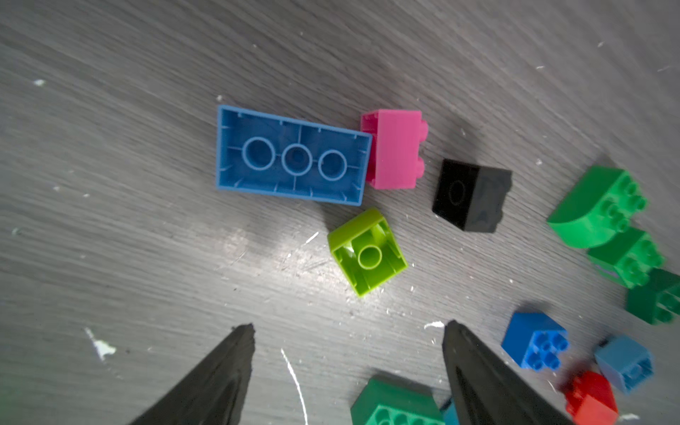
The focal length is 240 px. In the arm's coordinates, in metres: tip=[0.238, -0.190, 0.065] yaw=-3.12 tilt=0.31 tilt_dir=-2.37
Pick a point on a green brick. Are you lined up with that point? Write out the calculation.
Green brick: at (364, 248)
Going straight down, the gripper lands at: (326, 269)
Offset right in the picture ≈ 0.016 m
Offset up in the picture ≈ 0.022 m
Picture right, in the arm's axes = (cos(yaw), sin(yaw)) = (cos(-3.12), sin(-3.12)) = (-1.000, -0.022)
Picture up, in the arm's axes = (-sin(yaw), cos(yaw)) = (0.022, -1.000)
Move = offset right × picture right + offset up × picture up = 0.016 × (-1.000, -0.022) + 0.022 × (0.022, -1.000) = (-0.016, -0.022) m
Target = tip + move = (0.238, -0.190) + (-0.016, -0.022) = (0.222, -0.212) m
Distance to move = √((-0.016)² + (-0.022)²) = 0.027 m
Lined up (within 0.02 m)? 0.027 ≥ 0.02, so no
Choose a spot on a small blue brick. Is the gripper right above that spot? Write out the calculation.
Small blue brick: at (534, 341)
Going straight down, the gripper lands at: (326, 269)
Offset right in the picture ≈ 0.150 m
Offset up in the picture ≈ -0.062 m
Picture right, in the arm's axes = (cos(yaw), sin(yaw)) = (cos(-3.12), sin(-3.12)) = (-1.000, -0.022)
Picture up, in the arm's axes = (-sin(yaw), cos(yaw)) = (0.022, -1.000)
Move = offset right × picture right + offset up × picture up = 0.150 × (-1.000, -0.022) + (-0.062) × (0.022, -1.000) = (-0.151, 0.059) m
Target = tip + move = (0.238, -0.190) + (-0.151, 0.059) = (0.087, -0.131) m
Distance to move = √((-0.151)² + 0.059²) = 0.162 m
Lined up (within 0.02 m)? 0.162 ≥ 0.02, so no
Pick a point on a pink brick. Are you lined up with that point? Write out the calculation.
Pink brick: at (397, 129)
Going straight down, the gripper lands at: (326, 269)
Offset right in the picture ≈ 0.027 m
Offset up in the picture ≈ 0.076 m
Picture right, in the arm's axes = (cos(yaw), sin(yaw)) = (cos(-3.12), sin(-3.12)) = (-1.000, -0.022)
Picture up, in the arm's axes = (-sin(yaw), cos(yaw)) = (0.022, -1.000)
Move = offset right × picture right + offset up × picture up = 0.027 × (-1.000, -0.022) + 0.076 × (0.022, -1.000) = (-0.025, -0.077) m
Target = tip + move = (0.238, -0.190) + (-0.025, -0.077) = (0.213, -0.267) m
Distance to move = √((-0.025)² + (-0.077)²) = 0.081 m
Lined up (within 0.02 m)? 0.081 ≥ 0.02, so no
